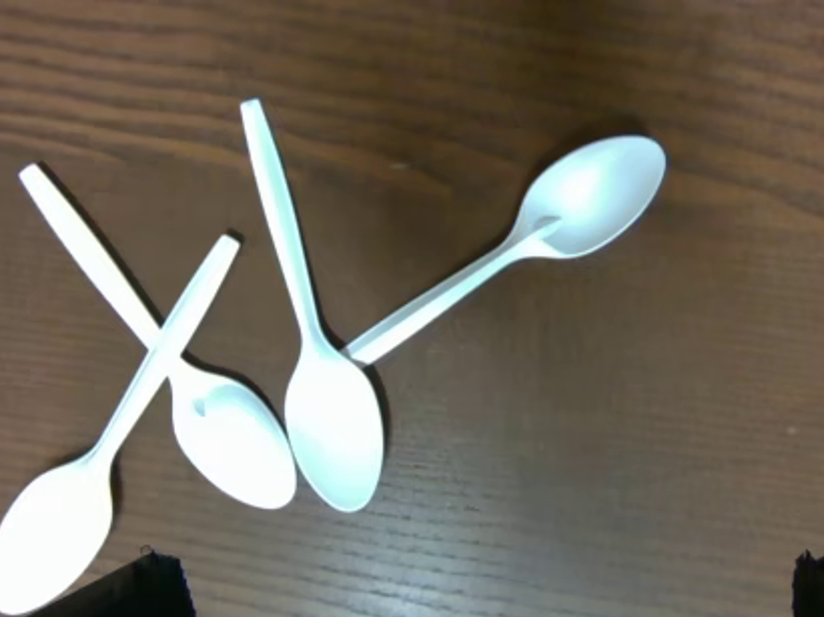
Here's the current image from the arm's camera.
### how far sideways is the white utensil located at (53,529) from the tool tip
left: 17.1 cm

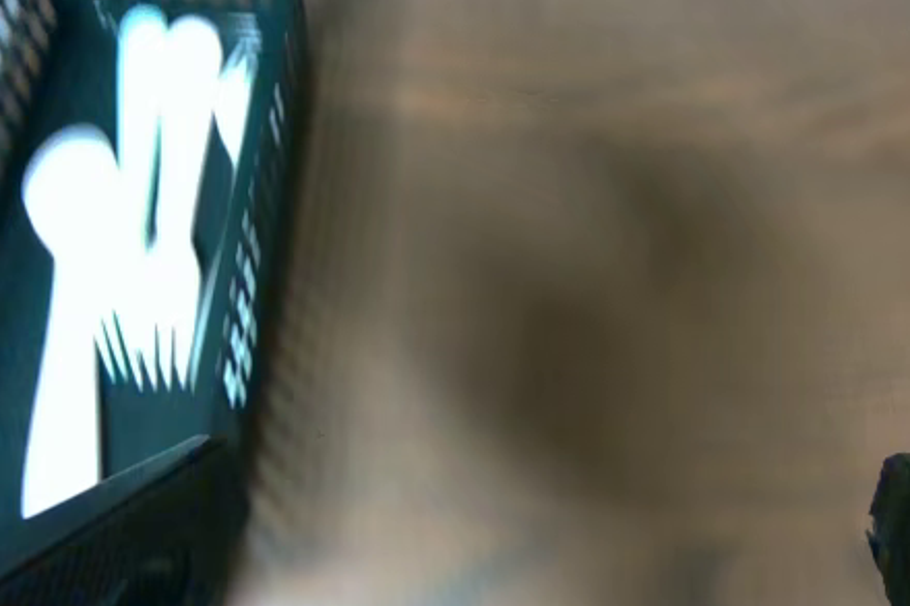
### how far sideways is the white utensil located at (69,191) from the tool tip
left: 19.5 cm

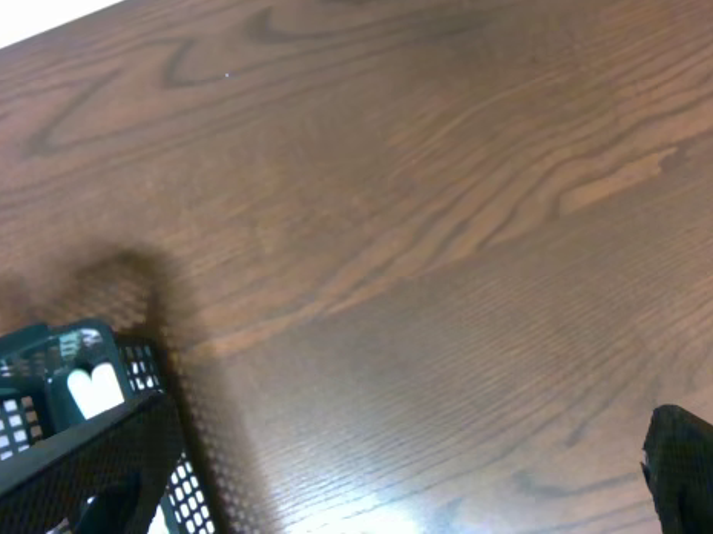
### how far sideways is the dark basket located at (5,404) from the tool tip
left: 31.1 cm

